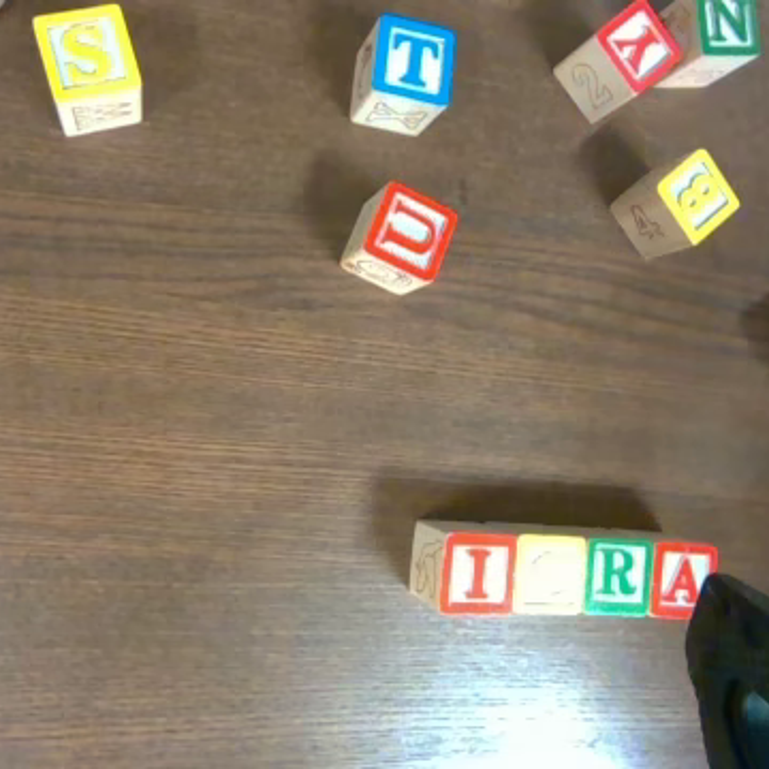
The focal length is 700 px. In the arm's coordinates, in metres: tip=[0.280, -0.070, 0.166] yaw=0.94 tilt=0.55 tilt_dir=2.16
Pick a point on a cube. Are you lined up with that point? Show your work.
Cube: at (82, 35)
Spot straight below the gripper: (204, 498)
Error right in the picture ≈ -0.047 m
Error up in the picture ≈ 0.160 m
Picture right, in the arm's axes = (cos(yaw), sin(yaw)) = (cos(0.94), sin(0.94)) = (0.590, 0.808)
Picture up, in the arm's axes = (-sin(yaw), cos(yaw)) = (-0.808, 0.590)
Move = error right × picture right + error up × picture up = -0.047 × (0.590, 0.808) + 0.160 × (-0.808, 0.590) = (-0.157, 0.056) m
Target = tip + move = (0.280, -0.070) + (-0.157, 0.056) = (0.123, -0.014) m
Length of the move = √((-0.157)² + 0.056²) = 0.167 m
Lined up (within 0.02 m)? 0.167 ≥ 0.02, so no
